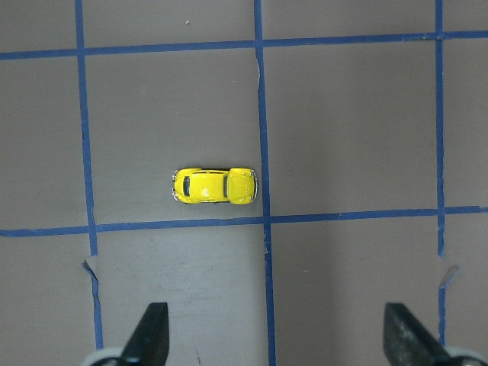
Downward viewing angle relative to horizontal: 87°
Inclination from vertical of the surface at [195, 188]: 85°
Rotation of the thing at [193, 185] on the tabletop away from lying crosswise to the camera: 0°
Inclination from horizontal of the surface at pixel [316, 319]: 0°
